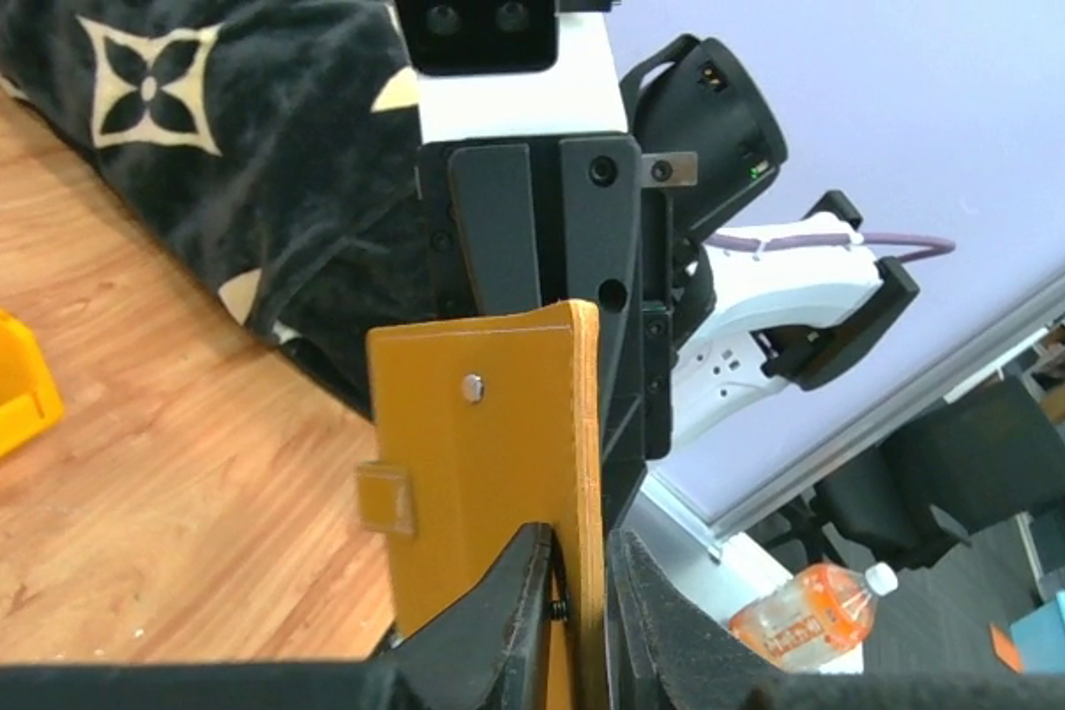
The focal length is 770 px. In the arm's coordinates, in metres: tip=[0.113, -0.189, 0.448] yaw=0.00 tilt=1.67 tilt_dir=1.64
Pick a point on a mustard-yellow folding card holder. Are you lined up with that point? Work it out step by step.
Mustard-yellow folding card holder: at (481, 442)
Spot straight below the gripper: below the image
Error right in the image ≈ -0.021 m
Error up in the image ≈ 0.017 m
Image right, in the arm's axes = (cos(yaw), sin(yaw)) = (cos(0.00), sin(0.00)) = (1.000, 0.000)
Image up, in the arm's axes = (-sin(yaw), cos(yaw)) = (0.000, 1.000)
Move = error right × image right + error up × image up = -0.021 × (1.000, 0.000) + 0.017 × (0.000, 1.000) = (-0.021, 0.017) m
Goal = tip + move = (0.113, -0.189) + (-0.021, 0.017) = (0.092, -0.172) m
Length of the move = √((-0.021)² + 0.017²) = 0.027 m
Lined up (within 0.02 m)? 0.027 ≥ 0.02, so no
